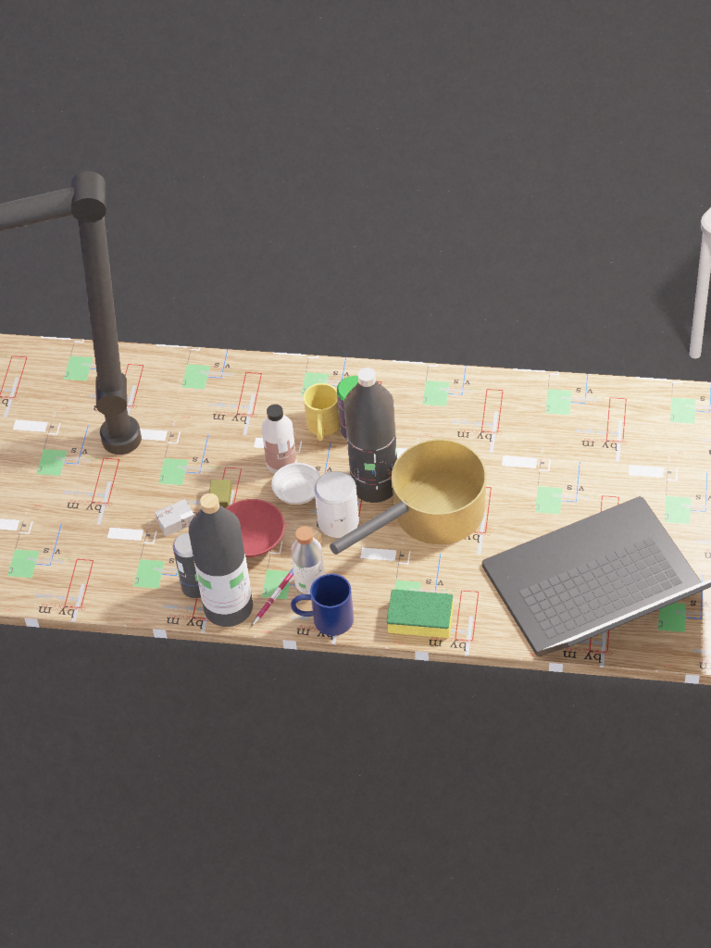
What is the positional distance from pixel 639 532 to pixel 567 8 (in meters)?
2.661

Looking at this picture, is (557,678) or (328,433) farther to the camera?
(557,678)

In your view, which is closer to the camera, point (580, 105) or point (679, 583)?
point (679, 583)

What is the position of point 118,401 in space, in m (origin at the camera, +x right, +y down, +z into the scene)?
(-0.431, -0.132, 3.831)

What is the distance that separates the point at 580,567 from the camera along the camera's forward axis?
3.720 metres

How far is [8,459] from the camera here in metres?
3.954

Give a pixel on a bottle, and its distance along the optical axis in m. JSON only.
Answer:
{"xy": [220, 564], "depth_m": 3.548}

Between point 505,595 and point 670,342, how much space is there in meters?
1.699

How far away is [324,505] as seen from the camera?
12.237 feet

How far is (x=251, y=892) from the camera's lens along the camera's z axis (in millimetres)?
4361

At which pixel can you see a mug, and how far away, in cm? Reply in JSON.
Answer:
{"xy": [321, 409], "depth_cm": 389.0}

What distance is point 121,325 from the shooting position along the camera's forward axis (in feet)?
17.546

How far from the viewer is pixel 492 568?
12.233 feet

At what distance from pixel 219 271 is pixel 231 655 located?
118.2 centimetres

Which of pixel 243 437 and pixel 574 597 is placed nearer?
pixel 574 597

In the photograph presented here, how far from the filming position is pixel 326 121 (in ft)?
18.923

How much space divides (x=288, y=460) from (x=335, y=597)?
0.310 meters

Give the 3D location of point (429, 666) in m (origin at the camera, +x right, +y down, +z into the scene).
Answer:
(0.164, 0.427, 4.676)

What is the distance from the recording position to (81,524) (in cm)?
385.2
